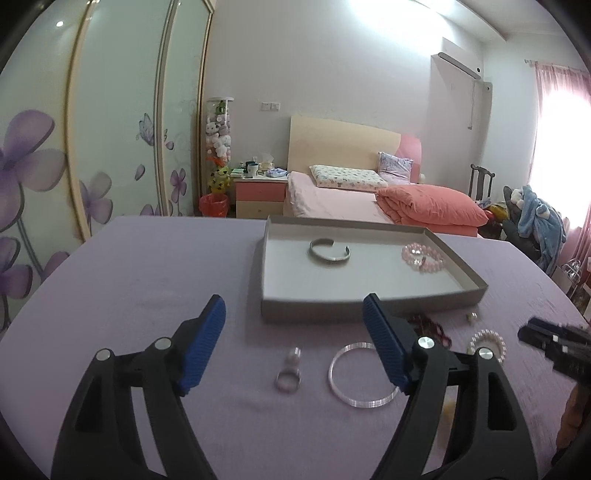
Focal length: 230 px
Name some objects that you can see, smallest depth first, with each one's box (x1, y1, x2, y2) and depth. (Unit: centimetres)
silver ring: [328, 342, 399, 408], 14.9 cm
silver ring: [275, 367, 301, 393], 17.7 cm
shallow gray box: [262, 216, 488, 323], 28.3 cm
pink bead bracelet: [402, 243, 445, 273], 37.3 cm
silver ring: [308, 238, 351, 263], 38.6 cm
folded pink quilt: [376, 185, 488, 236], 114.4 cm
red trash bin: [199, 193, 229, 217], 182.8 cm
pink nightstand: [233, 175, 287, 219], 196.6 cm

